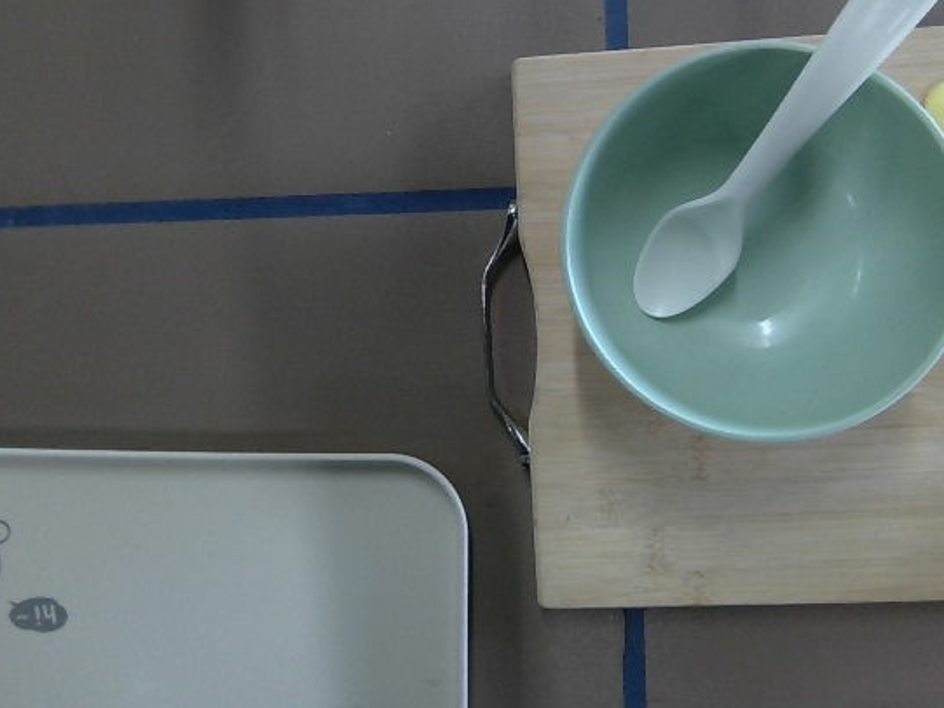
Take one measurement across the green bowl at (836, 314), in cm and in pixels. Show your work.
Physical span ~ 13.3 cm
Opposite edges: (769, 44), (769, 440)
Span in the image = 440 - 44 = 396 px
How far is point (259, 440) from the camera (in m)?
0.370
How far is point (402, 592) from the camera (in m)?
0.360
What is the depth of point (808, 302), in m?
0.312
